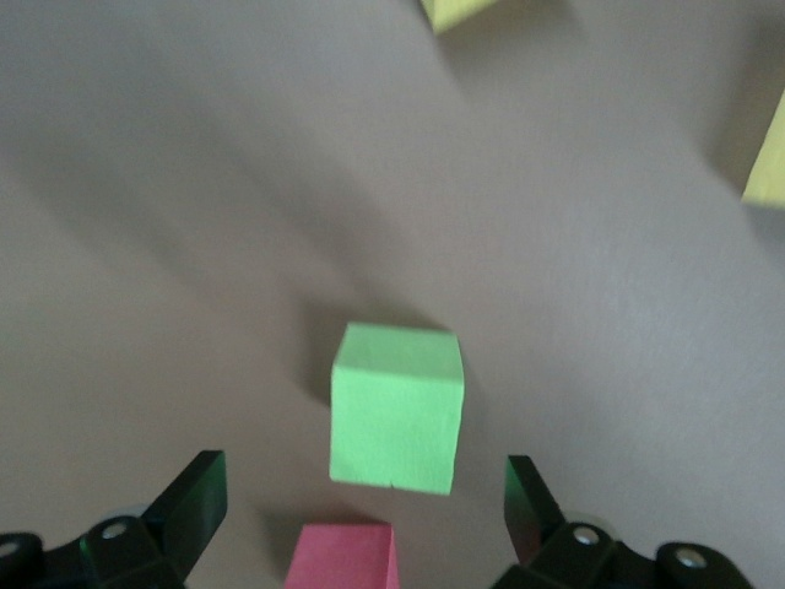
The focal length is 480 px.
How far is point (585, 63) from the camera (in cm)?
22.1
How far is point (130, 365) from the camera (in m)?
0.284
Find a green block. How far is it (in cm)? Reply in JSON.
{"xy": [396, 374], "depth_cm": 21.1}
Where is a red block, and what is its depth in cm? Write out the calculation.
Pixel: (336, 557)
Endpoints: (293, 556), (395, 556)
Size in pixels = 395 − 293 = 102 px
Actual size ≈ 6.2 cm
Distance from the camera = focal length × actual size ÷ size in pixels = 480 × 6.2 ÷ 102 = 29.2 cm
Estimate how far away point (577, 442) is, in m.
0.279
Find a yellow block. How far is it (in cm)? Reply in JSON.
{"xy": [764, 190], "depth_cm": 22.6}
